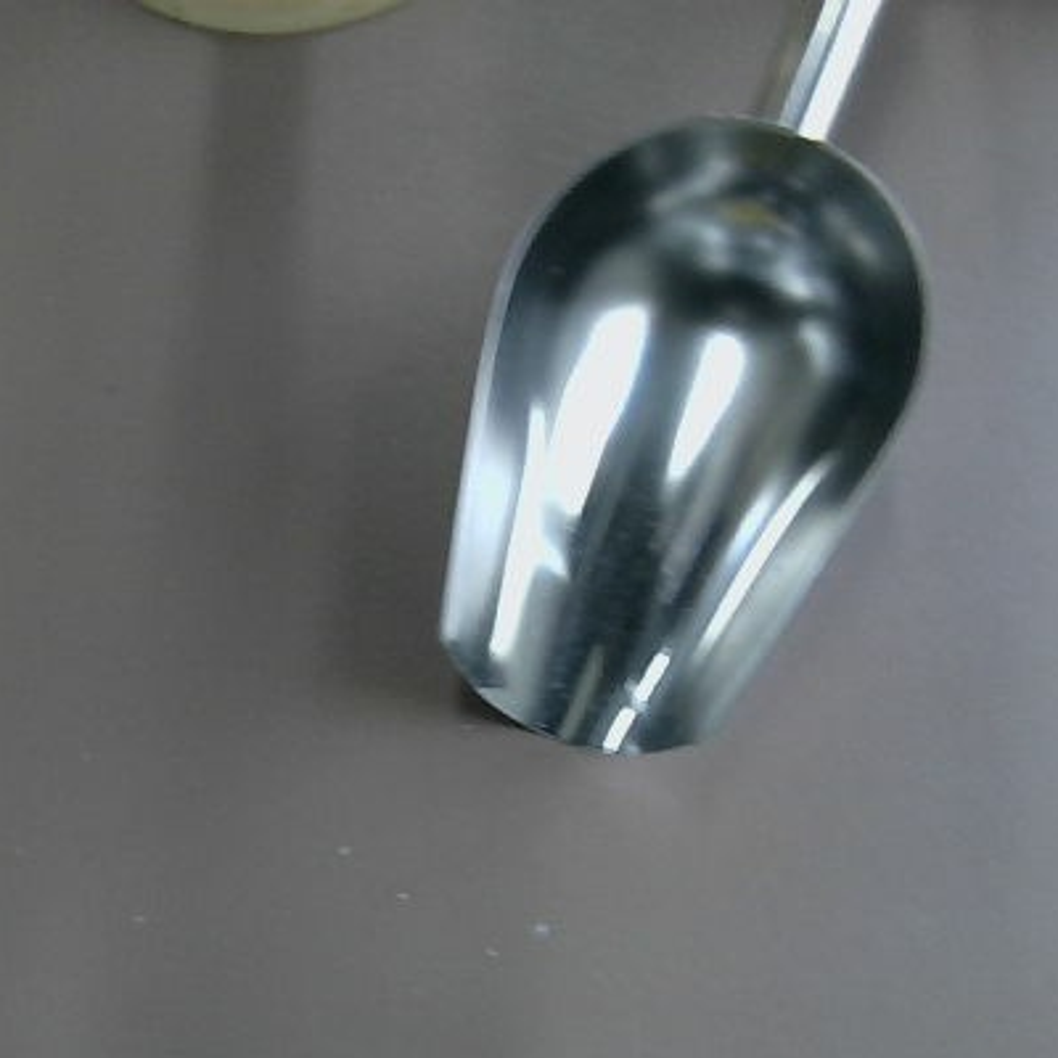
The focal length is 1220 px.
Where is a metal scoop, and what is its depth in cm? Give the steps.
Position in the image: (696, 376)
Opposite edges: (503, 278), (885, 441)
Size in the image = √((885 - 503)² + (441 - 278)²) = 415 px
True size ≈ 9.4 cm
Distance = focal length · true size / size in the image = 1220 · 9.4 / 415 = 27.6 cm
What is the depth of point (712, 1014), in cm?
29.6
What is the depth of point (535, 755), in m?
0.31
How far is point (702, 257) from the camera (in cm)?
28.7
